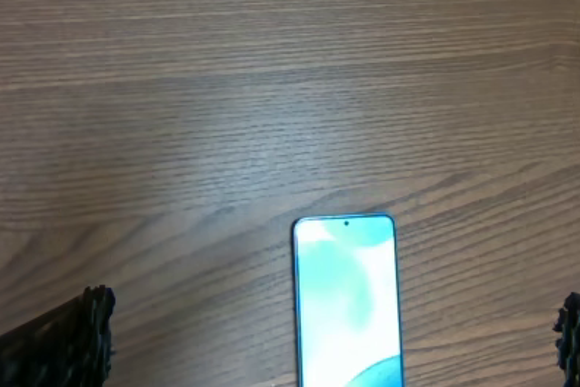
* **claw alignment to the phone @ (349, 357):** Right by 7 millimeters and down by 198 millimeters
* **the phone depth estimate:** 328 millimeters
